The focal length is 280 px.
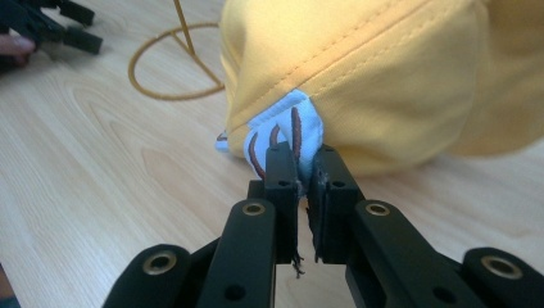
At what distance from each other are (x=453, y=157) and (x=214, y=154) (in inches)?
7.92

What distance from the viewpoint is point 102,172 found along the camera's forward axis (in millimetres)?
246

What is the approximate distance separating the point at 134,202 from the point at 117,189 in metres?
0.022

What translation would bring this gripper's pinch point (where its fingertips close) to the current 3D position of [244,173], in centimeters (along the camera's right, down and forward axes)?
(-3.1, 1.0, 12.1)

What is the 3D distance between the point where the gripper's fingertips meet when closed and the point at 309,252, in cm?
10.0

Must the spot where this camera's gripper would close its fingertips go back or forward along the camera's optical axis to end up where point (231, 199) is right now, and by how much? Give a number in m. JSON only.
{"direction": "forward", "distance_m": 0.108}

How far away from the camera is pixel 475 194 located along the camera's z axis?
0.207 meters

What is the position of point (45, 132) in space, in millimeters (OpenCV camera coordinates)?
(-231, -21, 282)

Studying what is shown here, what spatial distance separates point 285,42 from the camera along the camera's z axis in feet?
0.394

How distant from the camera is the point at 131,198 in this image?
0.746 feet

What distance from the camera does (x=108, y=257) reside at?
198 mm

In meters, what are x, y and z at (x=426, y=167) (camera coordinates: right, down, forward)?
(0.125, 0.011, 0.224)

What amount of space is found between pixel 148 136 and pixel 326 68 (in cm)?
22.2

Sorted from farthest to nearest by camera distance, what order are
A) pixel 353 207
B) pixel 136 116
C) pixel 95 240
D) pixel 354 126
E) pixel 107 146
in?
pixel 136 116 > pixel 107 146 > pixel 95 240 > pixel 354 126 > pixel 353 207

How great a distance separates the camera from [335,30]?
10.7 cm

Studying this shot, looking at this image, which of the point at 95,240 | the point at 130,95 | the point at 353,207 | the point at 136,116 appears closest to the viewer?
the point at 353,207

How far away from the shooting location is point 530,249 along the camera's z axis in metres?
0.181

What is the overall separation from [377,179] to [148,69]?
0.288 m

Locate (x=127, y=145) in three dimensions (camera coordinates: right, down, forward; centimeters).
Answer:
(-13.6, -0.8, 26.3)

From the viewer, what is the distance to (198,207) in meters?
0.218

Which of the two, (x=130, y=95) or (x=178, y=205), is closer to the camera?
(x=178, y=205)

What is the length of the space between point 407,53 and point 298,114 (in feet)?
0.168

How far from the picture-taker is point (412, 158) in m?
0.151

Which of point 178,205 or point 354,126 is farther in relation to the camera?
point 178,205

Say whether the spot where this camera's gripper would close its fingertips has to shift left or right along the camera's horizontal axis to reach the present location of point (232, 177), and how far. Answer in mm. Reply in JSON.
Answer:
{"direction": "left", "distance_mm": 41}

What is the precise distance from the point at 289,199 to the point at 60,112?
0.328 meters

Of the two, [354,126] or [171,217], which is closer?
[354,126]
